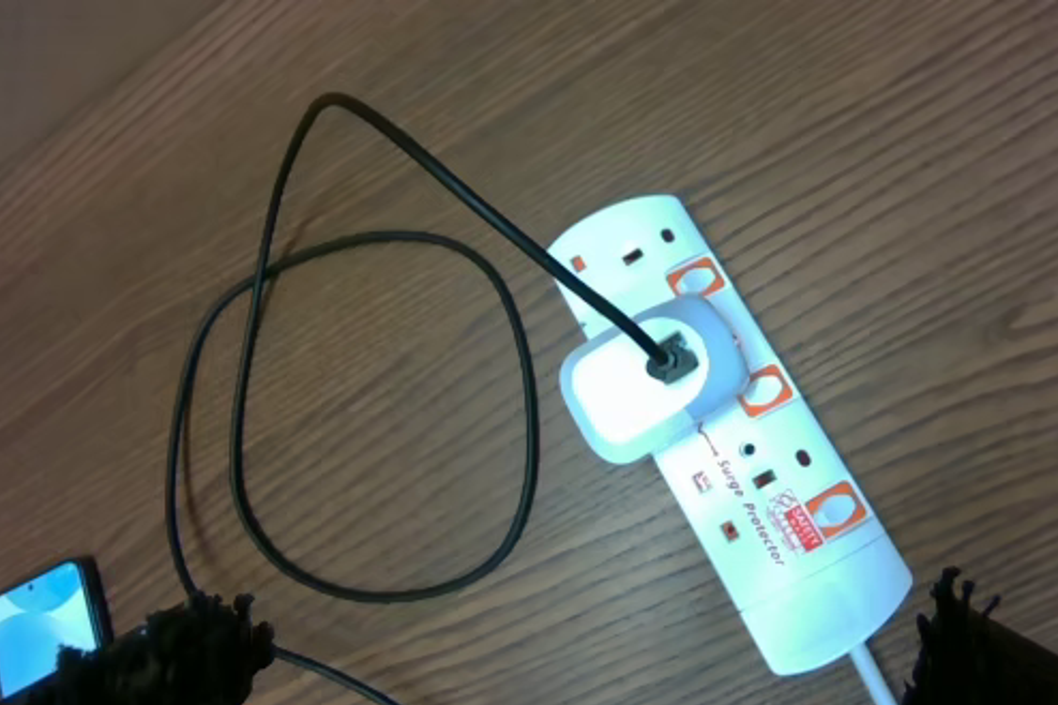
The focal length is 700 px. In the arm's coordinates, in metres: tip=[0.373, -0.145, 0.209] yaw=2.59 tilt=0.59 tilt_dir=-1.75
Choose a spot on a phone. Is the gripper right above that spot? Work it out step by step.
Phone: pixel (46, 613)
Spot straight below the gripper: (705, 523)
Error right in the picture ≈ -0.367 m
Error up in the picture ≈ -0.062 m
Picture right, in the arm's axes = (cos(yaw), sin(yaw)) = (cos(2.59), sin(2.59)) = (-0.852, 0.524)
Picture up, in the arm's axes = (-sin(yaw), cos(yaw)) = (-0.524, -0.852)
Move = error right * picture right + error up * picture up = -0.367 * (-0.852, 0.524) + (-0.062) * (-0.524, -0.852) = (0.345, -0.139) m
Target = tip + move = (0.373, -0.145) + (0.345, -0.139) = (0.718, -0.284) m
Length of the move = sqrt(0.345^2 + (-0.139)^2) = 0.372 m
Lined up (within 0.02 m)? 0.372 >= 0.02, so no
